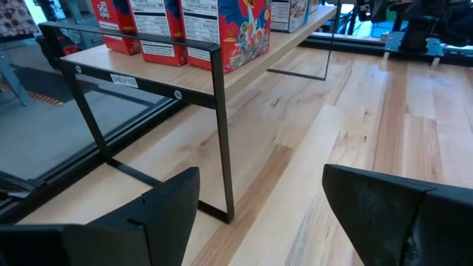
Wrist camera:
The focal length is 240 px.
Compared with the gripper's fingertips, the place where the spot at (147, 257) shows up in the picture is lower.
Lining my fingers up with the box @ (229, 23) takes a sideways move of 2 cm to the left.
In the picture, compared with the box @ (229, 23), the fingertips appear lower.
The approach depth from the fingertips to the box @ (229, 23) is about 10 cm.
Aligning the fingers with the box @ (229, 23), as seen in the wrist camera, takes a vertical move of 7 cm up.
